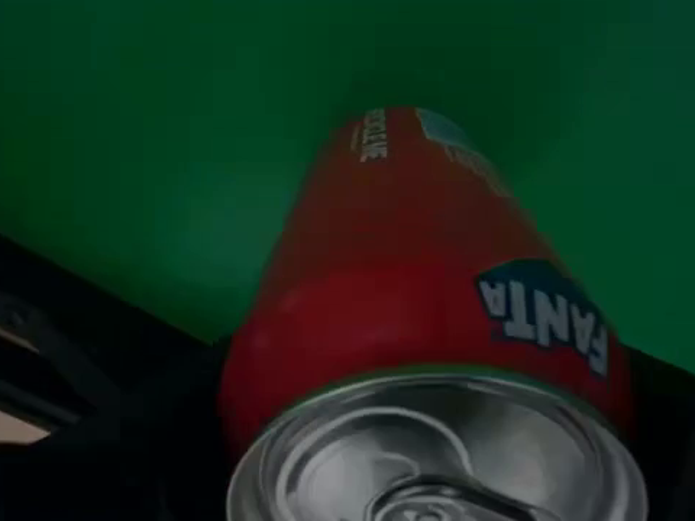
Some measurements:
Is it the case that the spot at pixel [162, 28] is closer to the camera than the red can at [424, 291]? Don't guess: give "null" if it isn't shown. No.
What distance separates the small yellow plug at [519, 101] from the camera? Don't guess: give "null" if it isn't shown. null
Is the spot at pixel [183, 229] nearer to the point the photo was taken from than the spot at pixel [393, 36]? No.
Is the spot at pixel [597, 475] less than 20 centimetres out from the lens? Yes.
